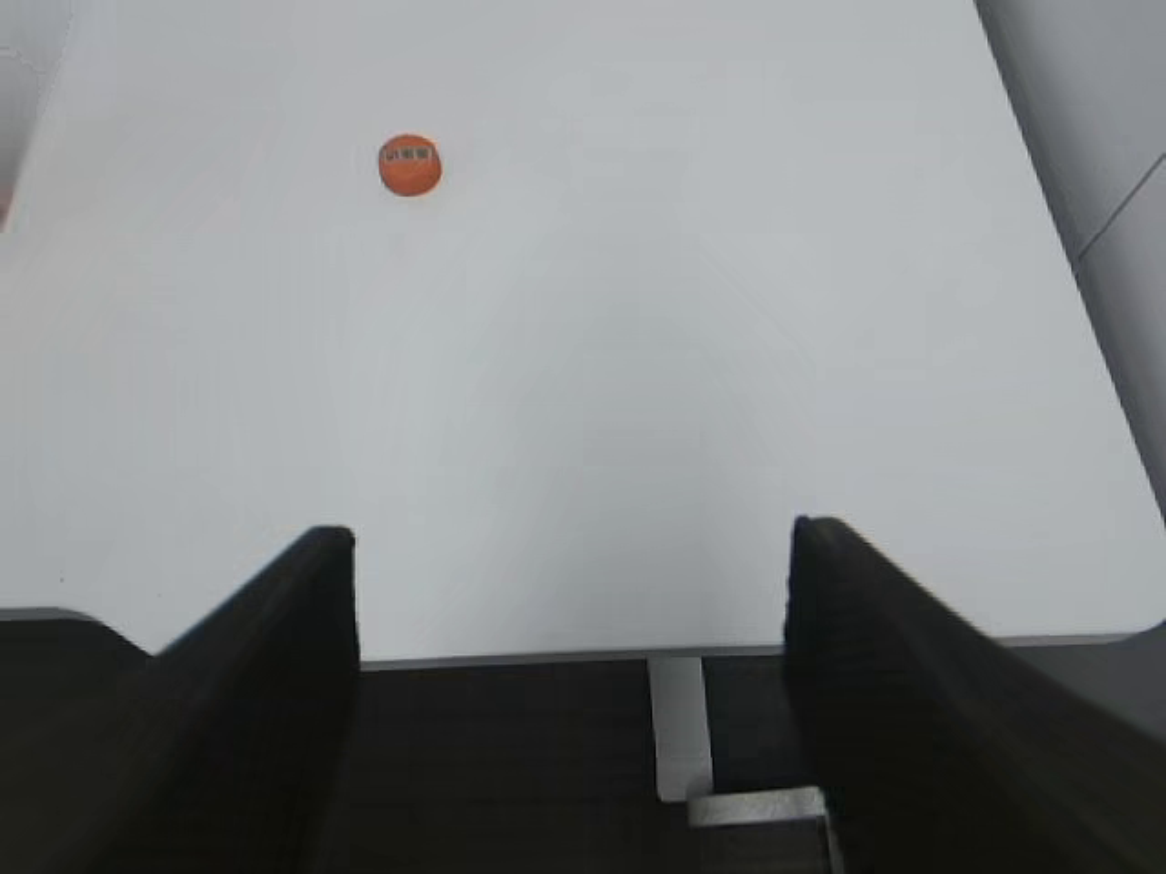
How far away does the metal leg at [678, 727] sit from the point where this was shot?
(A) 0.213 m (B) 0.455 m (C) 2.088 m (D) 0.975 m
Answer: (D) 0.975 m
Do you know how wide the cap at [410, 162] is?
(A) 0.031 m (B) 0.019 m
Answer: (A) 0.031 m
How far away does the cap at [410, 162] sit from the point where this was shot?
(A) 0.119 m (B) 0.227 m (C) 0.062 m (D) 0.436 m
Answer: (D) 0.436 m
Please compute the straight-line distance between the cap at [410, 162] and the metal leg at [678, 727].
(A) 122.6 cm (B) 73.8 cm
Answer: (B) 73.8 cm
